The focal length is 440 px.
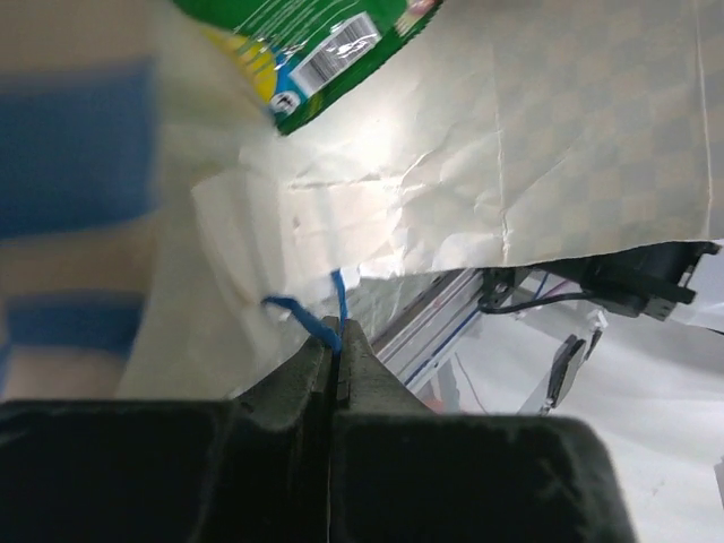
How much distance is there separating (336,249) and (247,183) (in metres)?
0.06

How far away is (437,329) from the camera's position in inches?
16.06

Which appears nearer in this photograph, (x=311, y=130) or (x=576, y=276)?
(x=311, y=130)

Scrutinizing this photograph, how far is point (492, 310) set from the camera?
1.474 feet

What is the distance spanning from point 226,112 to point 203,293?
0.08 m

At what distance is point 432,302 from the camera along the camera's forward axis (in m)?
0.38

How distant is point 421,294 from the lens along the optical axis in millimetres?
366

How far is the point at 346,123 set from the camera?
22.5 centimetres

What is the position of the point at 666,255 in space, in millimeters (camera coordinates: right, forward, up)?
(257, 368, 16)

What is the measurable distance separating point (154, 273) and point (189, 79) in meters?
0.08

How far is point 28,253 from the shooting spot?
5.94 inches

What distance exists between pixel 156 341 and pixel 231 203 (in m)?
0.07

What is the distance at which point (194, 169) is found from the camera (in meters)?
0.19

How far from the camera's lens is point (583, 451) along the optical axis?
3.1 cm

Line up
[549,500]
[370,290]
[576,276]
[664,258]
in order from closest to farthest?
[549,500] → [370,290] → [664,258] → [576,276]

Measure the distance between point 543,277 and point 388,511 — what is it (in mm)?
517

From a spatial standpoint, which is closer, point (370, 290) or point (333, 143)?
point (333, 143)

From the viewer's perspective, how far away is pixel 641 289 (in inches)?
14.67

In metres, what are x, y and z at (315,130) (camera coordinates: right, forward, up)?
(-0.023, 0.220, 0.072)

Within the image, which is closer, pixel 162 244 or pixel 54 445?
pixel 54 445

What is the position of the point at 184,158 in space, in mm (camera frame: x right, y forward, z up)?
(-73, 183, 48)

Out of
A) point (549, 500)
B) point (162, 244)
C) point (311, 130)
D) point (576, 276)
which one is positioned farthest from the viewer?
point (576, 276)
